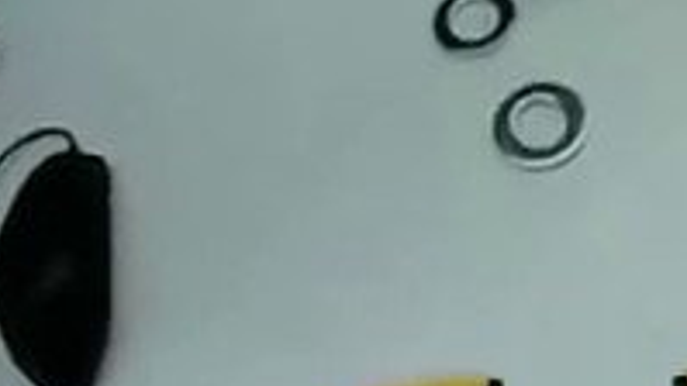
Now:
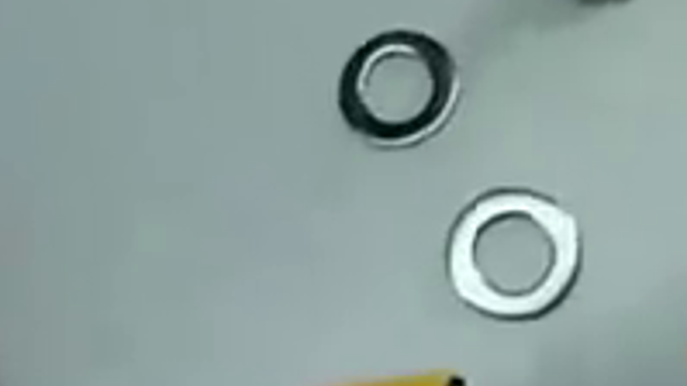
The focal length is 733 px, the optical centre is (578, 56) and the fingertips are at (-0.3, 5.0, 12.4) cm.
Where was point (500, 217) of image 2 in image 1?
[538, 102]
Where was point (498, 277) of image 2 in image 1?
[531, 141]
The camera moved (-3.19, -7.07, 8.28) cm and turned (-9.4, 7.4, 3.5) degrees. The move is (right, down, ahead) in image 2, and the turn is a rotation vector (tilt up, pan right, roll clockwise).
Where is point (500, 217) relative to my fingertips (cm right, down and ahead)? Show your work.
In image 1: (538, 102)
Lens distortion: small
Corrected for the turn = (538, 102) rotated by (9.4, -7.4, -3.5) degrees = (441, -14)
Disparity in y = -14 - 217 = -231 px
Pixels from centre = -14 - 56 = -70 px
Depth = (focal length * move down - pixels from centre * move ahead) / disparity = (733 * (-7.07) - (-70) * 8.28) / (-231) = (-5182.31 - (-579.6)) / (-231) = -4602.71 / (-231) = 19.9 cm
Right of the camera: about -2.2 cm
Down from the camera: about 4.5 cm
Offset = (right, down, depth) - fingertips = (-2.2, 4.5, 19.9) - (-0.3, 5.0, 12.4) = (-1.9, -0.5, 7.5) cm
Is that point where the fingertips would close? no
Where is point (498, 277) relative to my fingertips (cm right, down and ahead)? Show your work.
In image 1: (531, 141)
Lens distortion: small
Corrected for the turn = (531, 141) rotated by (9.4, -7.4, -3.5) degrees = (437, 26)
Disparity in y = 26 - 277 = -251 px
Pixels from centre = 26 - 56 = -30 px
Depth = (focal length * move down - pixels from centre * move ahead) / disparity = (733 * (-7.07) - (-30) * 8.28) / (-251) = (-5182.31 - (-248.4)) / (-251) = -4933.91 / (-251) = 19.7 cm
Right of the camera: about -2.2 cm
Down from the camera: about 6.2 cm
Offset = (right, down, depth) - fingertips = (-2.2, 6.2, 19.7) - (-0.3, 5.0, 12.4) = (-1.9, 1.2, 7.3) cm
Is that point where the fingertips would close? no
